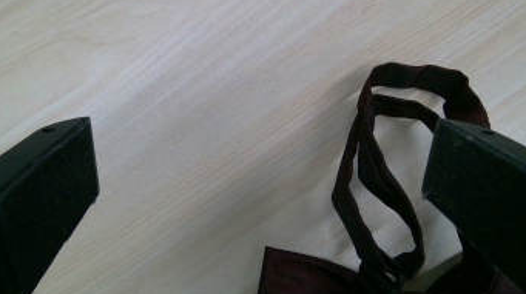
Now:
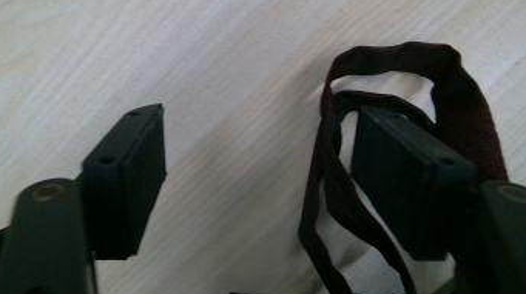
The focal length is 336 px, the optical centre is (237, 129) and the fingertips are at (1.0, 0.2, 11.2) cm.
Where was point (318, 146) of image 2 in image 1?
[353, 133]
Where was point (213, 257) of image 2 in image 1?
[255, 216]
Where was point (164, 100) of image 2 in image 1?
[232, 86]
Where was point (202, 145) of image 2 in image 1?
[259, 125]
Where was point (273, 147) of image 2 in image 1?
[315, 133]
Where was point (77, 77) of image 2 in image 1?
[167, 60]
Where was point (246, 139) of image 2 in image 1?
[293, 125]
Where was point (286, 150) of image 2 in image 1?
[325, 137]
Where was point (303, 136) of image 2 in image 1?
[339, 128]
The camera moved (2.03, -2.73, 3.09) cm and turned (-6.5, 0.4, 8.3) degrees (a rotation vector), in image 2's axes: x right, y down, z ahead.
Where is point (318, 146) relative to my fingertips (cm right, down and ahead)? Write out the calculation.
In image 1: (353, 133)
Lens distortion: small
Without the rotation = (353, 133) rotated by (6.5, -0.4, -8.3) degrees = (348, 78)
Shift in y = 78 - 146 = -68 px
Pixels from centre = 78 - 129 = -51 px
Depth = (focal length * move down - pixels from centre * move ahead) / shift = (336 * (-2.73) - (-51) * 3.09) / (-68) = (-917.28 - (-157.59)) / (-68) = -759.69 / (-68) = 11.2 cm
Right of the camera = (x - centre x) * depth / focal length = (318 - 237) * 11.2 / 336 = 2.7 cm
Down from the camera = (y - centre y) * depth / focal length = (146 - 129) * 11.2 / 336 = 0.6 cm
Offset = (right, down, depth) - fingertips = (2.7, 0.6, 11.2) - (1.0, 0.2, 11.2) = (1.7, 0.4, 0.0) cm
Would the fingertips close on that exact spot? yes
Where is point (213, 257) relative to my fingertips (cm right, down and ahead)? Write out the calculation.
In image 1: (255, 216)
Lens distortion: small
Without the rotation = (255, 216) rotated by (6.5, -0.4, -8.3) degrees = (262, 173)
Shift in y = 173 - 257 = -84 px
Pixels from centre = 173 - 129 = 44 px
Depth = (focal length * move down - pixels from centre * move ahead) / shift = (336 * (-2.73) - 44 * 3.09) / (-84) = (-917.28 - 135.96) / (-84) = -1053.24 / (-84) = 12.5 cm
Right of the camera = (x - centre x) * depth / focal length = (213 - 237) * 12.5 / 336 = -0.9 cm
Down from the camera = (y - centre y) * depth / focal length = (257 - 129) * 12.5 / 336 = 4.8 cm
Offset = (right, down, depth) - fingertips = (-0.9, 4.8, 12.5) - (1.0, 0.2, 11.2) = (-1.9, 4.6, 1.3) cm
Would the fingertips close on that exact spot? no
